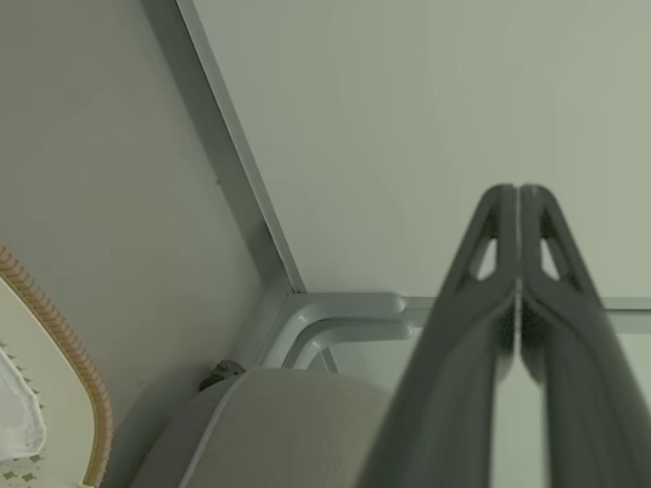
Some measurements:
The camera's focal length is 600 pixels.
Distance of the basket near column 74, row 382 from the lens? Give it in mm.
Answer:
516 mm
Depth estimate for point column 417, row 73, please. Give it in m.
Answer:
0.671 m
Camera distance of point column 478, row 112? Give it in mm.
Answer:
677 mm
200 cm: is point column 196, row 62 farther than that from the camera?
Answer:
no
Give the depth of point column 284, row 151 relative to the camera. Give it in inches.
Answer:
31.8 in
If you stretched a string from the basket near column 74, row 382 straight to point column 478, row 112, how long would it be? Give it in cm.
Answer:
46.6 cm
